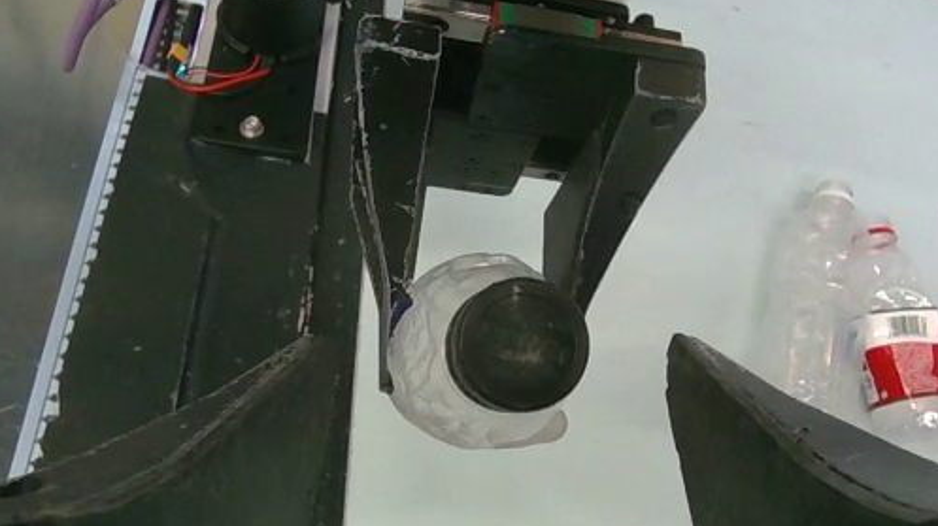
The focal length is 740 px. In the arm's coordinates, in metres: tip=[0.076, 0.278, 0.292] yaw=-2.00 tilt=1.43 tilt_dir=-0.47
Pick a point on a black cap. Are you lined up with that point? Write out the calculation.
Black cap: at (518, 336)
Going straight down, the gripper lands at: (482, 369)
Offset right in the picture ≈ 0.006 m
Offset up in the picture ≈ 0.007 m
Picture right, in the arm's axes = (cos(yaw), sin(yaw)) = (cos(-2.00), sin(-2.00)) = (-0.416, -0.909)
Picture up, in the arm's axes = (-sin(yaw), cos(yaw)) = (0.909, -0.416)
Move = offset right × picture right + offset up × picture up = 0.006 × (-0.416, -0.909) + 0.007 × (0.909, -0.416) = (0.004, -0.008) m
New position = tip + move = (0.076, 0.278) + (0.004, -0.008) = (0.080, 0.270) m
Length of the move = √(0.004² + (-0.008)²) = 0.009 m
Lined up (within 0.02 m)? 0.009 < 0.02, so yes
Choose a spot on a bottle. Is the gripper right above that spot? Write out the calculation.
Bottle: at (916, 393)
Going straight down, the gripper lands at: (482, 369)
Offset right in the picture ≈ 0.356 m
Offset up in the picture ≈ 0.116 m (measured parallel to the ground, though from here the point appears below the landing spot)
Picture right, in the arm's axes = (cos(yaw), sin(yaw)) = (cos(-2.00), sin(-2.00)) = (-0.416, -0.909)
Picture up, in the arm's axes = (-sin(yaw), cos(yaw)) = (0.909, -0.416)
Move = offset right × picture right + offset up × picture up = 0.356 × (-0.416, -0.909) + 0.116 × (0.909, -0.416) = (-0.043, -0.372) m
New position = tip + move = (0.076, 0.278) + (-0.043, -0.372) = (0.033, -0.094) m
Length of the move = √((-0.043)² + (-0.372)²) = 0.374 m
Lined up (within 0.02 m)? 0.374 ≥ 0.02, so no
